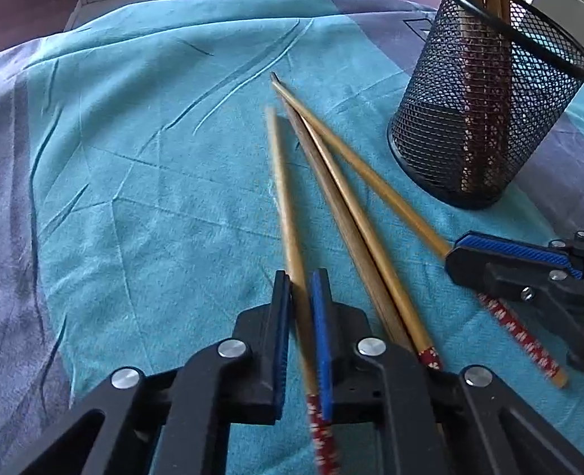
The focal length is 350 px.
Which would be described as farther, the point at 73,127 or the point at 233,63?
the point at 233,63

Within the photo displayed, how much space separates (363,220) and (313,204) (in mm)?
23

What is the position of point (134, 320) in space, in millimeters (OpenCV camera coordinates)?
(-57, 32, 116)

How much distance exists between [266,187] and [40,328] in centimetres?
11.5

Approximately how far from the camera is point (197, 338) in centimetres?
11.7

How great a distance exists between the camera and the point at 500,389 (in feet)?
0.20

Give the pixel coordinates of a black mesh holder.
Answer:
(486,120)

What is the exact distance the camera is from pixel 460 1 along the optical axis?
9.6 centimetres

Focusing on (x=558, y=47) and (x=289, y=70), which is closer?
(x=558, y=47)

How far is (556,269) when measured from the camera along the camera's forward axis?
9.9 cm

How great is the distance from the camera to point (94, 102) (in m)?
0.16

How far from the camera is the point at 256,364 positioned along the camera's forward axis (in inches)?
3.19

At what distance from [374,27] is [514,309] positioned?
0.24m

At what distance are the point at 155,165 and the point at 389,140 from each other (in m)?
0.12

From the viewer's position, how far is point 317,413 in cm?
10.8

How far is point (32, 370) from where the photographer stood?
96 millimetres

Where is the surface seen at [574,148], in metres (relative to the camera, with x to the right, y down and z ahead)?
(0.246, -0.068, 0.220)
